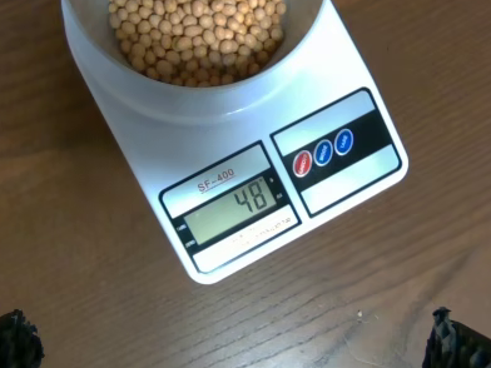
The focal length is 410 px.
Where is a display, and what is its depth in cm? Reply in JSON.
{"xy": [247, 200], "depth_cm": 23.8}
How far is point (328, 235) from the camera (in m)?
0.260
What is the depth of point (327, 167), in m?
0.243
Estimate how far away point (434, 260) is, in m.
0.265
